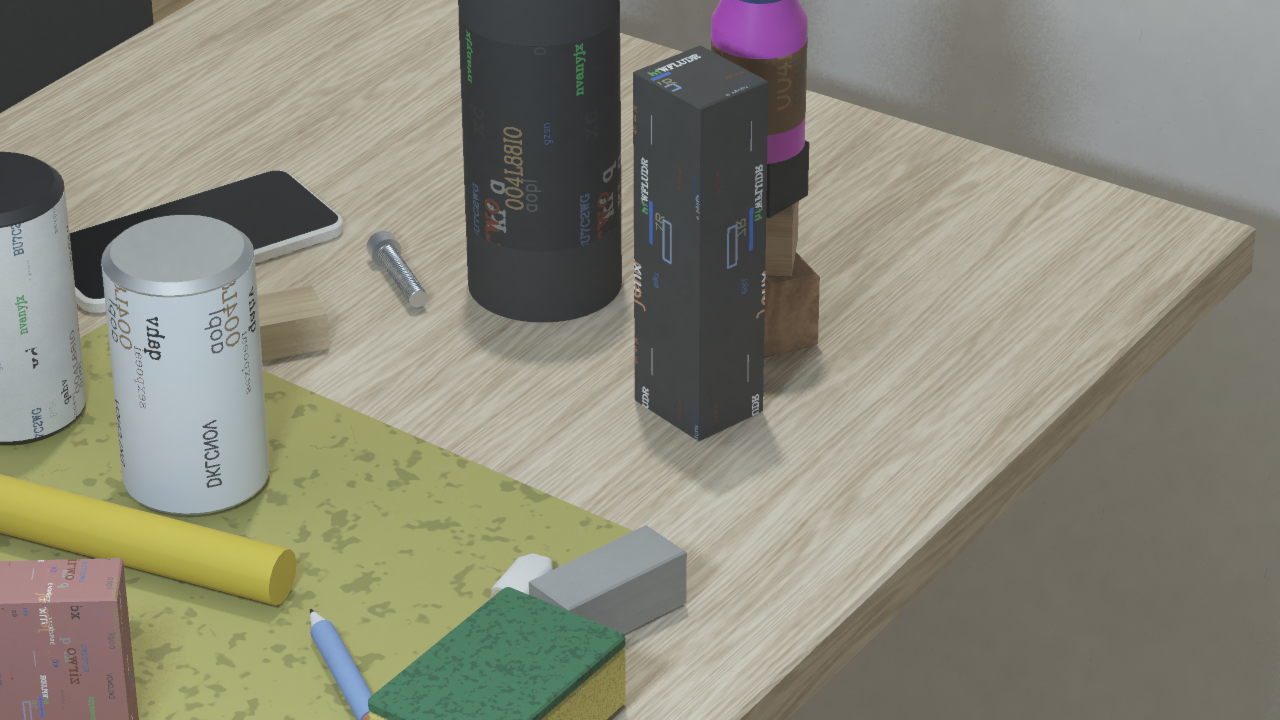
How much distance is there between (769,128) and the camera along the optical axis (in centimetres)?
164.9

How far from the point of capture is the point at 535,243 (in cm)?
171.6

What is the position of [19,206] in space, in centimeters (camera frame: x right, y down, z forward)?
(-27.5, -6.8, 159.0)

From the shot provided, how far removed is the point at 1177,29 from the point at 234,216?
0.51 meters

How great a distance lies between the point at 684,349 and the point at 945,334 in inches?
6.29

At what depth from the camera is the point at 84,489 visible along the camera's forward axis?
5.311 ft

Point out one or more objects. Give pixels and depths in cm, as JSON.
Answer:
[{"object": "can", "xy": [186, 364], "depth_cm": 155.2}, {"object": "box", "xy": [699, 240], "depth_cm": 159.3}]

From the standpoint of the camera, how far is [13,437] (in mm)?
1642

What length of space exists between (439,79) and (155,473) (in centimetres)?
43.2

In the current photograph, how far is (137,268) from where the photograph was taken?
1.54m

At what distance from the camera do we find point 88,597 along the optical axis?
4.608 ft

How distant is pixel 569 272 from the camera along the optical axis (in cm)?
172.7

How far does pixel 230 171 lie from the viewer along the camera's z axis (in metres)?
1.87

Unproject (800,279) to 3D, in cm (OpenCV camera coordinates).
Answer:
(7.6, -3.8, 169.7)

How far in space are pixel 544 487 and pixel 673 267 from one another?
0.12m

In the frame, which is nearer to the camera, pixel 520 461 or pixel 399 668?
pixel 399 668

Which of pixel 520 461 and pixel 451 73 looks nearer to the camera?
pixel 520 461

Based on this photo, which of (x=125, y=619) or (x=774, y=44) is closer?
(x=125, y=619)
